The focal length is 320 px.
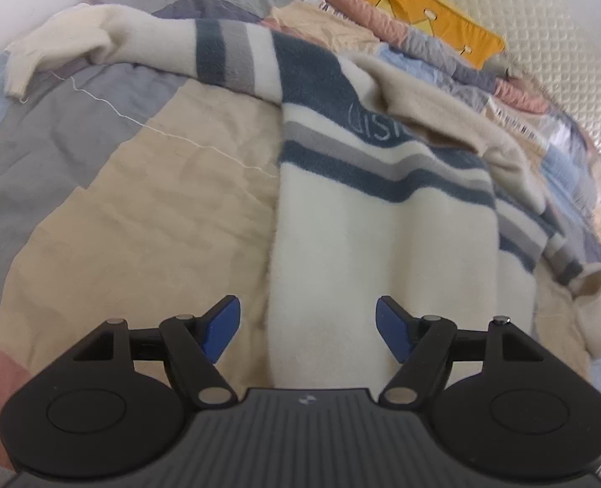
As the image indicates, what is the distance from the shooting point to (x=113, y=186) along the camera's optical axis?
0.239 metres

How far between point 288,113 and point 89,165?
0.225m

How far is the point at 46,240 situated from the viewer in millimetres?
186

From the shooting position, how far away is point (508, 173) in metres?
0.473

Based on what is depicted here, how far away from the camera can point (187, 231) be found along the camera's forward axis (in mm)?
252

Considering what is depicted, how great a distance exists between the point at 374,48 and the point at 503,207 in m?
0.472

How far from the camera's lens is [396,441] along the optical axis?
48mm

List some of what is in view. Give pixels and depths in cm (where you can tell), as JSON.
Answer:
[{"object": "quilted headboard", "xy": [562, 49]}, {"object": "yellow cloth", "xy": [435, 19], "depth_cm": 79.0}, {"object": "loose white thread", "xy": [160, 132]}, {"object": "large cream sweater", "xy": [376, 234], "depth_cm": 30.2}, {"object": "patchwork bed cover", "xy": [132, 199], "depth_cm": 24.2}]

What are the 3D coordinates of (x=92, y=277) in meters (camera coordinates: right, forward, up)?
(-0.155, 0.198, -0.027)

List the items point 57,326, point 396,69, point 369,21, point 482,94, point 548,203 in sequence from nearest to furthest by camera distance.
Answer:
1. point 57,326
2. point 396,69
3. point 548,203
4. point 369,21
5. point 482,94

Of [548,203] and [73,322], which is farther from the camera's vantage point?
[548,203]

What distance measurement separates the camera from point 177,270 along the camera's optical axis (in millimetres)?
234

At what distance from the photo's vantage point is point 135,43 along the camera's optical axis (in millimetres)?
293

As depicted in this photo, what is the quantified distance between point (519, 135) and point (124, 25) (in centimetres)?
95.2

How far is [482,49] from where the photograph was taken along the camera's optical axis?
32.04 inches

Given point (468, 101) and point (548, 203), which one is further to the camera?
point (468, 101)

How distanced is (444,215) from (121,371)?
312mm

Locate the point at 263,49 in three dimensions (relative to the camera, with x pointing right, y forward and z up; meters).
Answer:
(-0.048, 0.344, 0.244)
